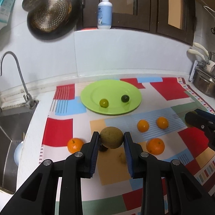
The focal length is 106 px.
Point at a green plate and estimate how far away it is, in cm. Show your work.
Location: (95, 89)
Edges: (80, 97), (141, 97)
Size in pixels = 141 - 80 = 61 px
Real size ≈ 21.5 cm
Distance from the camera = focal length * real size / size in pixels = 106 * 21.5 / 61 = 37.4 cm
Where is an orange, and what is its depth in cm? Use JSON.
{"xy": [75, 145], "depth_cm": 20.0}
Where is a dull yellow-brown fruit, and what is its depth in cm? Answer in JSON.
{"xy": [111, 137], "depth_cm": 11.1}
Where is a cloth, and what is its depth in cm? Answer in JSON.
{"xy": [169, 90], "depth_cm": 45.0}
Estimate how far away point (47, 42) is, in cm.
30.6
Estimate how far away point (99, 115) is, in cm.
31.7
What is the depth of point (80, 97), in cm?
35.4
